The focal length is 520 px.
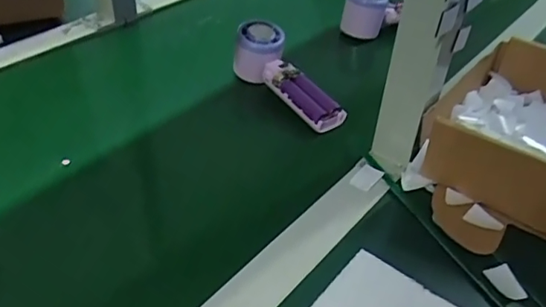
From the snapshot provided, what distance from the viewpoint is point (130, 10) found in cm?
70.2

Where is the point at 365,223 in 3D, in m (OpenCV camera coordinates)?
(0.079, 0.059, 0.443)

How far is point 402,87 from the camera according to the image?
58.2cm

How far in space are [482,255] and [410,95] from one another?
238mm

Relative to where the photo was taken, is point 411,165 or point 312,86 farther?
point 312,86

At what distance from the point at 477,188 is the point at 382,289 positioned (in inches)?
5.32

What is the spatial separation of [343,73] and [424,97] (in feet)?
0.787

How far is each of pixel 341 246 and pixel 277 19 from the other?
1.779ft

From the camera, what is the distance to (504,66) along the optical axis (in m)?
0.576

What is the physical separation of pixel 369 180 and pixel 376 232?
6.3 cm

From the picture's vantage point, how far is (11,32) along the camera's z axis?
63.1 centimetres

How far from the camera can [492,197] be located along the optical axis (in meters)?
0.445

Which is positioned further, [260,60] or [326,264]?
[260,60]

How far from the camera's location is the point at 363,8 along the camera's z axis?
68.4 centimetres

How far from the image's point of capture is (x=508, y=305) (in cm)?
38.6

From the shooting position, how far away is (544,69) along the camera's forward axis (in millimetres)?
566

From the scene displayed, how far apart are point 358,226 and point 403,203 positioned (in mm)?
51

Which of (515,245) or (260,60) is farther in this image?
(260,60)

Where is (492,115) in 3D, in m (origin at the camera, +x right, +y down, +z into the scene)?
(0.225, -0.039, 0.533)

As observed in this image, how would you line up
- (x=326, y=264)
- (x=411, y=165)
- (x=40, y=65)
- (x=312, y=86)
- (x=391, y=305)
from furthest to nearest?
(x=40, y=65)
(x=312, y=86)
(x=411, y=165)
(x=326, y=264)
(x=391, y=305)

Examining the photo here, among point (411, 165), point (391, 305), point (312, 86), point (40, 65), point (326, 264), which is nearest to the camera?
point (391, 305)

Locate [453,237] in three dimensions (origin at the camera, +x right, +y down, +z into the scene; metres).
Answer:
(0.150, 0.069, 0.431)

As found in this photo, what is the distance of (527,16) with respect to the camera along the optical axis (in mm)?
900
